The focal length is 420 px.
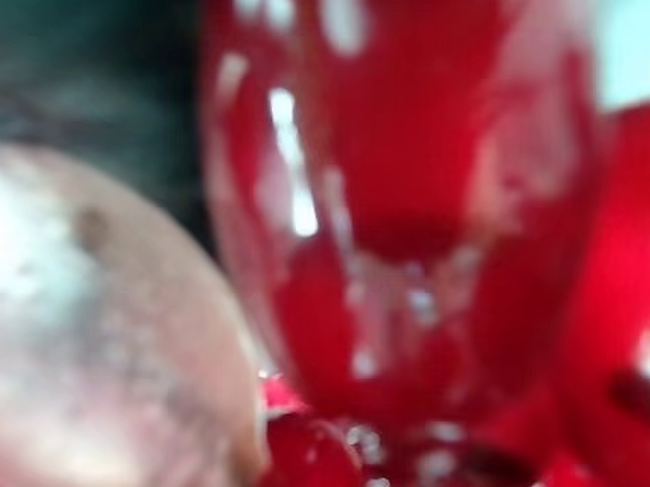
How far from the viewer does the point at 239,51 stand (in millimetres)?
57

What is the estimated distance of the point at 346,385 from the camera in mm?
58

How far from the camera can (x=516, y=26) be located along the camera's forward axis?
0.056 m

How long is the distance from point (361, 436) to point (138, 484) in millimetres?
33

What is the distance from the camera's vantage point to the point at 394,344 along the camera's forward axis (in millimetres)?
57

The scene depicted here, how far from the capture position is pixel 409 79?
0.054m

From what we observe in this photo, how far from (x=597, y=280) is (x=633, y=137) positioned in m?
0.024

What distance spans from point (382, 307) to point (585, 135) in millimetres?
38

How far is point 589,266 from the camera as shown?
0.069 m

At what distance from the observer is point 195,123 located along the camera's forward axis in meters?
0.069

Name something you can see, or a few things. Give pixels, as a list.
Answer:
- grapes (379, 218)

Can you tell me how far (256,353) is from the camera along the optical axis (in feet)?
0.207

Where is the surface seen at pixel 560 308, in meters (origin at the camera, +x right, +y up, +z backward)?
(0.037, -0.010, -0.067)

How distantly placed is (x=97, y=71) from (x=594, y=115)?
7.2 cm

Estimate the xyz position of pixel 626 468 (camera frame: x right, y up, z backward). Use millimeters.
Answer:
(47, -35, -63)
